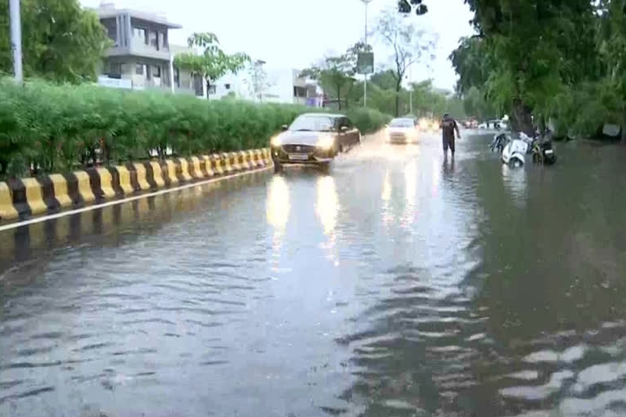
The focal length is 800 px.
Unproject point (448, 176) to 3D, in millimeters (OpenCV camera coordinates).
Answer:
(3582, -847, 21045)

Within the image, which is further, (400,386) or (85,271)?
(85,271)

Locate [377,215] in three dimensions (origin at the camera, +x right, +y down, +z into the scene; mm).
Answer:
(1010, 116, 12554)

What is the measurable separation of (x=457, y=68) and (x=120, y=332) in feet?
189

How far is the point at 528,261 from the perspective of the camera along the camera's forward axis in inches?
344

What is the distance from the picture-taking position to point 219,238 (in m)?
10.2

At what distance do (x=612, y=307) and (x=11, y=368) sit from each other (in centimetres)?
478

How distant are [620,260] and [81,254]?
236 inches

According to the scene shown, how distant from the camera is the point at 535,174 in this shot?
2136 cm

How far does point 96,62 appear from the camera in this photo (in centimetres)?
3582

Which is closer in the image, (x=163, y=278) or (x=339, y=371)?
(x=339, y=371)

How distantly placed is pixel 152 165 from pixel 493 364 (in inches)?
514

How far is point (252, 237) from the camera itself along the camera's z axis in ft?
33.7

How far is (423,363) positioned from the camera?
5265mm

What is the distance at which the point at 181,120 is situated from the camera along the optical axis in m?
19.4

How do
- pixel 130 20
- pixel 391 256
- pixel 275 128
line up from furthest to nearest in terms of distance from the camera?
1. pixel 130 20
2. pixel 275 128
3. pixel 391 256

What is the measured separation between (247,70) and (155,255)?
5264 centimetres

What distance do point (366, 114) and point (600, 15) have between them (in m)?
27.4

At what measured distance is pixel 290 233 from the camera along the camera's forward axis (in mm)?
10539

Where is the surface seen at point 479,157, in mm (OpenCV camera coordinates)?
(6483, -1990, 31107)

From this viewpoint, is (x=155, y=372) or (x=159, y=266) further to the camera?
(x=159, y=266)

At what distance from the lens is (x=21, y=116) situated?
12.4 meters

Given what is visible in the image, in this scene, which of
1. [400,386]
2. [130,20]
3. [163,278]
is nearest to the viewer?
[400,386]
